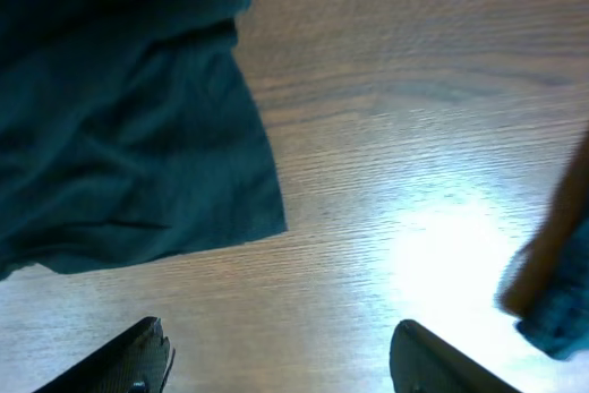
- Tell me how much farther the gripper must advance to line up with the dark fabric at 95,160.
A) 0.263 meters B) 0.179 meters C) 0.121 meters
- C)
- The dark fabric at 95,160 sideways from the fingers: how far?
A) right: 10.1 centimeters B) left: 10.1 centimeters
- B)
